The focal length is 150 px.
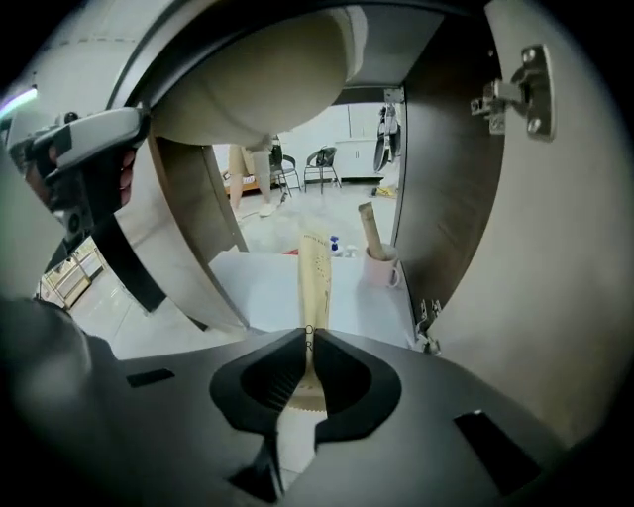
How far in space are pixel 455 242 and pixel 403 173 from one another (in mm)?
328

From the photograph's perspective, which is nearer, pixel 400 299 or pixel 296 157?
pixel 400 299

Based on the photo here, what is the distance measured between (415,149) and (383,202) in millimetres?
1525

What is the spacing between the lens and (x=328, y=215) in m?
1.464

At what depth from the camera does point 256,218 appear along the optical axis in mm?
1708

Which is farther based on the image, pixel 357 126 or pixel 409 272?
pixel 357 126

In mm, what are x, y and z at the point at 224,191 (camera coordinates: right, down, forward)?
(-415, -285, 586)

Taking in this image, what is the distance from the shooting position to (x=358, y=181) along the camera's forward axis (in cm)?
263.5

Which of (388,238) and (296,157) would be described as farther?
(296,157)

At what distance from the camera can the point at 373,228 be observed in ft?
1.123

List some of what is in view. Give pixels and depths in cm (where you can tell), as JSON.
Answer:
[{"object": "white mug", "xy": [382, 269], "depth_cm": 32.7}, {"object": "long flat tan packet", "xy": [314, 267]}, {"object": "white cabinet floor", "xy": [257, 286], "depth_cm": 42.2}]

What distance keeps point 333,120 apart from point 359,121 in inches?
19.36

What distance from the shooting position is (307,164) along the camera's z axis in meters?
2.333

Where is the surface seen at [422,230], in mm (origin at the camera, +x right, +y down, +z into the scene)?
(229, -53, 282)

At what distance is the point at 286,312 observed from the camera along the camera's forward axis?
346mm

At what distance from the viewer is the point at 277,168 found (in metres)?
2.046

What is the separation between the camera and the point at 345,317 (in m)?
0.314

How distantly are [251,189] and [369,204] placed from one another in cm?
332.3
